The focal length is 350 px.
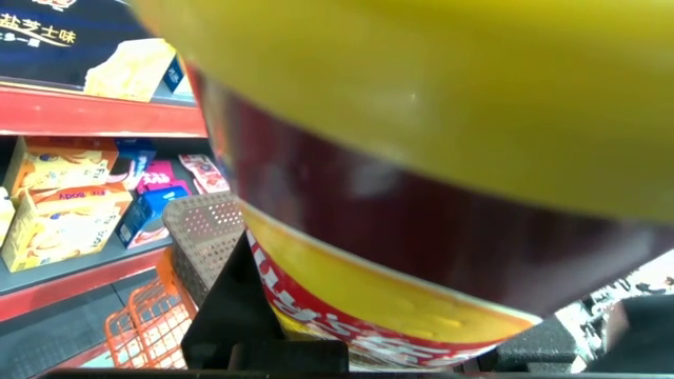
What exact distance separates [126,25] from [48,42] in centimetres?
6.2

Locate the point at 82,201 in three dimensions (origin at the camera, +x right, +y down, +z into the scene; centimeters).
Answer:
(-41.6, 1.9, 57.4)

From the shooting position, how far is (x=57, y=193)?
55.4 cm

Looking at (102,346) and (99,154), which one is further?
(102,346)

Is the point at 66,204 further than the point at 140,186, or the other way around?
the point at 140,186

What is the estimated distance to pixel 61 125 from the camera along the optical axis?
345mm

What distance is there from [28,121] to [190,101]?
7.38 inches

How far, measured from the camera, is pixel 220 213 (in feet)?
1.639

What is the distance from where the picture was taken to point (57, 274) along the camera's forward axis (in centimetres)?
64.9

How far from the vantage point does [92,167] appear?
2.160ft

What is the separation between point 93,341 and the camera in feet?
3.478

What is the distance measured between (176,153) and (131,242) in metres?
0.328

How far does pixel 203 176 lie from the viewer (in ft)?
3.375

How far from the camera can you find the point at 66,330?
3.361 ft

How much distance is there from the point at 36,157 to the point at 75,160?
0.055 m

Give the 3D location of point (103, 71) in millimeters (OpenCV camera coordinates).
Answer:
(-224, -118, 337)

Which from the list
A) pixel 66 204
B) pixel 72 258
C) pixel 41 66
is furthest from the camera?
pixel 72 258

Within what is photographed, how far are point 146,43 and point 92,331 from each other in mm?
1089

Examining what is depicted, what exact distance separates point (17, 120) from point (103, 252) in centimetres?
49.8

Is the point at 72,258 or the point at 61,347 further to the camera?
the point at 61,347

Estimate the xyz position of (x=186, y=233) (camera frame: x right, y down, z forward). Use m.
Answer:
(-0.192, 0.057, 0.457)

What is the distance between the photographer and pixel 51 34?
11.18 inches

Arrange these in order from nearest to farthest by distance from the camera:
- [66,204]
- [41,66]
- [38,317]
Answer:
[41,66]
[66,204]
[38,317]
